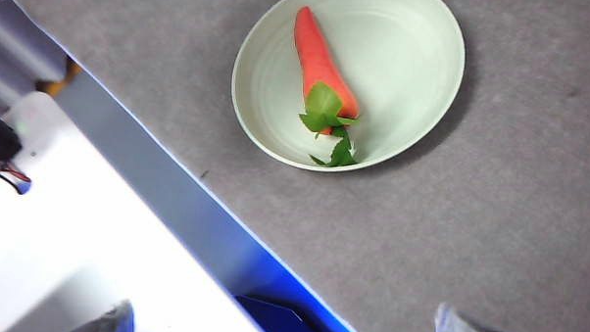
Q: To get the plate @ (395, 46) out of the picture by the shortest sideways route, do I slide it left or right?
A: right
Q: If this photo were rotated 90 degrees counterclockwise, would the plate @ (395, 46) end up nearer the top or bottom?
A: top
